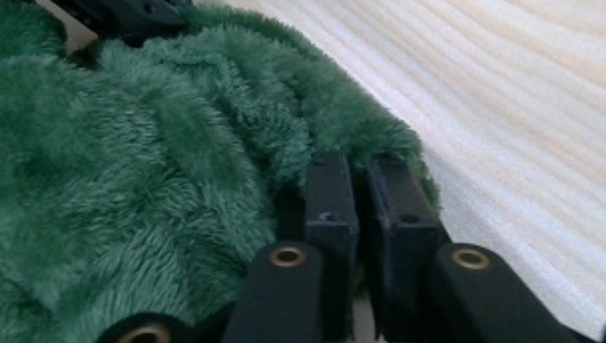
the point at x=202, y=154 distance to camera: 9cm.
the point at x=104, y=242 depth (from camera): 8cm.
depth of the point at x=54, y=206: 8cm.
